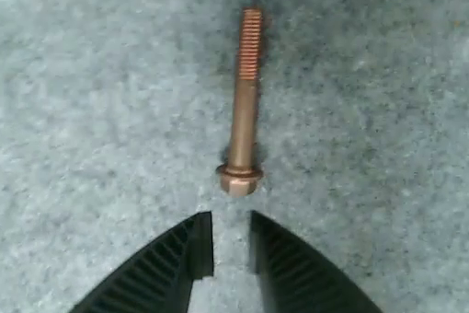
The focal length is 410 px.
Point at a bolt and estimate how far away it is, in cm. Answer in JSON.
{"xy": [244, 108], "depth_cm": 16.9}
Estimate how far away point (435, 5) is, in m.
0.167
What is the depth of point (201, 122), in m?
0.181
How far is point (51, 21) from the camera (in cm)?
16.6
